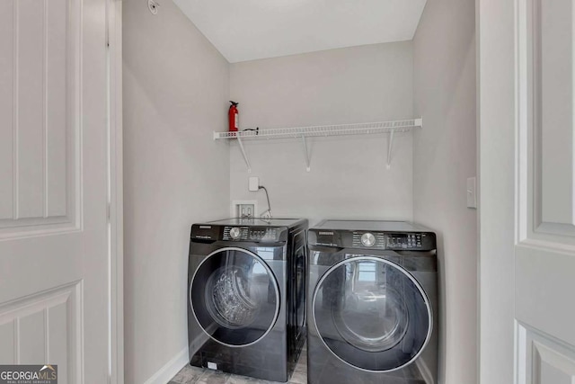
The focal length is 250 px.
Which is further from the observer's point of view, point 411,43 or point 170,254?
point 411,43

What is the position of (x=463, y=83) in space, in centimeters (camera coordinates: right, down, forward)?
(80, -49, 112)

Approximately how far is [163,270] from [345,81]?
6.77ft

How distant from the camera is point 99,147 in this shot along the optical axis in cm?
103

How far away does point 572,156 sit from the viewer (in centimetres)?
57

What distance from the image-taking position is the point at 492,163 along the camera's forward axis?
2.61ft

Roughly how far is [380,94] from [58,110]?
2.12 meters

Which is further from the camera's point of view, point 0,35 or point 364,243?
point 364,243

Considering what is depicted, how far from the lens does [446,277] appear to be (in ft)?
4.41

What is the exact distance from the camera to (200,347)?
1638mm

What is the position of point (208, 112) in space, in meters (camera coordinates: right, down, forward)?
(-0.66, -0.66, 2.08)

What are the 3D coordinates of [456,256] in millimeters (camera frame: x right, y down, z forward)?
(829, 317, 1212)

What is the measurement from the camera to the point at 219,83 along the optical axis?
227 cm

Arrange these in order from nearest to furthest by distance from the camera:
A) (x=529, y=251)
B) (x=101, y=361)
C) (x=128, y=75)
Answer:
(x=529, y=251), (x=101, y=361), (x=128, y=75)

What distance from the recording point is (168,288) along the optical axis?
1.60 m

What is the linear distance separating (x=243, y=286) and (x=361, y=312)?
0.74 m

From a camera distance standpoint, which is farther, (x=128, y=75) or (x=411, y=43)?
(x=411, y=43)

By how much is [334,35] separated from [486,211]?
184 centimetres

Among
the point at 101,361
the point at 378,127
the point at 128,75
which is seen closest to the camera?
the point at 101,361

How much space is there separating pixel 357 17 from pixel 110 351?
8.13ft

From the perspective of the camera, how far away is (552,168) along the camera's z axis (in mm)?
620

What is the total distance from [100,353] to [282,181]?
1680 millimetres

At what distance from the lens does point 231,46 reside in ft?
7.20
